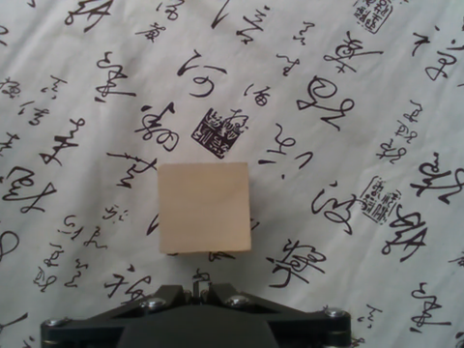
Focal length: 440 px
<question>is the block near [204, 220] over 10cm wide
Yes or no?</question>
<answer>no</answer>
